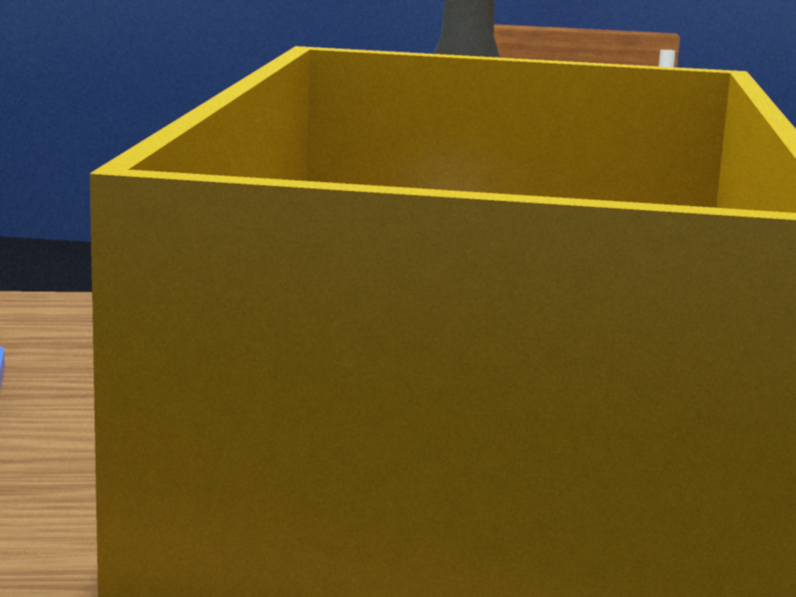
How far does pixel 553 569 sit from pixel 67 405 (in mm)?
331

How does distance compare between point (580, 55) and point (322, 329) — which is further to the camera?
point (580, 55)

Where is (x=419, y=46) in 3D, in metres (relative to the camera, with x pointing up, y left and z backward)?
(0.719, -0.063, -4.190)

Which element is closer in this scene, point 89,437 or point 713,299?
point 713,299

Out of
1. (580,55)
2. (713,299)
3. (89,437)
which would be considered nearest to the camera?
(713,299)

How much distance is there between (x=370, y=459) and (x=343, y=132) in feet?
1.244

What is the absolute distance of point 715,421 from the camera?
495 mm

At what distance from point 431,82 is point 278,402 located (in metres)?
0.375

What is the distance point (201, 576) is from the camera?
0.534 m

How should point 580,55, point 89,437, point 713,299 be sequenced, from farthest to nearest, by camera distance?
point 580,55 → point 89,437 → point 713,299

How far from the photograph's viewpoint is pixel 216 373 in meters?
0.511

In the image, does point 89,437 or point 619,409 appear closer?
point 619,409

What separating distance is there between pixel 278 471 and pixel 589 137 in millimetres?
390

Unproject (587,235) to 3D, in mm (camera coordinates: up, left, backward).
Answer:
(21, -62, -482)

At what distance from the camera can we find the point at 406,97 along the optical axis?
2.786 feet

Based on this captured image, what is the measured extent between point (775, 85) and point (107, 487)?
3.853m

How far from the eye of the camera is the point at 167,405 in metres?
0.517

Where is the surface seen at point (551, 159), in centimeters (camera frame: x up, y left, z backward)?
(8.0, -8.9, -84.9)

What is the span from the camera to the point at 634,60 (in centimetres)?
274.6

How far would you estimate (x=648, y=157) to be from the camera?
843 mm

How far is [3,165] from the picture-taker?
439.1 cm

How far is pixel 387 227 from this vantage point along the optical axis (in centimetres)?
48.9

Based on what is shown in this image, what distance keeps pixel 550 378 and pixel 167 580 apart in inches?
6.32
